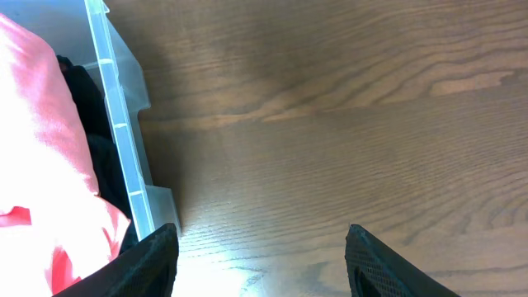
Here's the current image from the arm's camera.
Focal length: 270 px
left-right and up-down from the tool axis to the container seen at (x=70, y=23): Left by 186 mm, then up by 74 mm.
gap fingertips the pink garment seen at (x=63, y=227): 149 mm.
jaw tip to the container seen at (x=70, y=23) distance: 289 mm.
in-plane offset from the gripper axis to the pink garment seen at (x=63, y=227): Left by 128 mm, then down by 47 mm.
